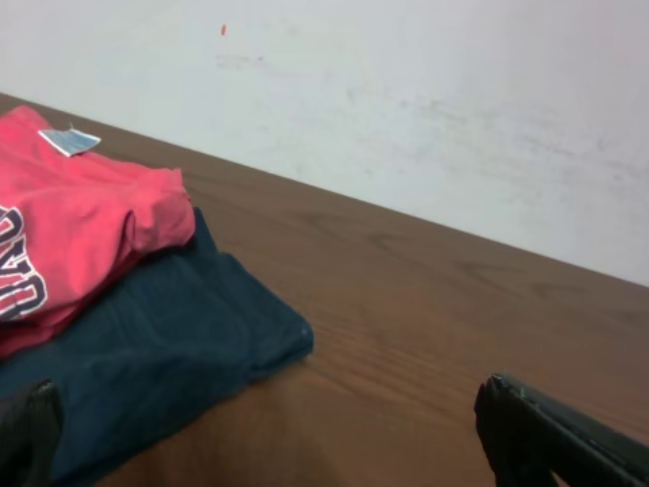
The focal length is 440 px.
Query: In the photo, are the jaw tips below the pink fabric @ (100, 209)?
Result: yes
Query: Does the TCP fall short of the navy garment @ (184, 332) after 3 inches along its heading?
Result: yes
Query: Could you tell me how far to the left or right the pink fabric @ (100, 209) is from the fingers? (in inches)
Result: left by 4 inches
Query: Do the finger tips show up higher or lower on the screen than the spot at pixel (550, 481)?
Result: higher
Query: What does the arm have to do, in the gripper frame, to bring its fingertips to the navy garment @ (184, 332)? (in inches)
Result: left by 2 inches, down by 4 inches, forward by 6 inches
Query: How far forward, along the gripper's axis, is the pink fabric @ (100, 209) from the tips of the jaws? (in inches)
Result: 7 inches
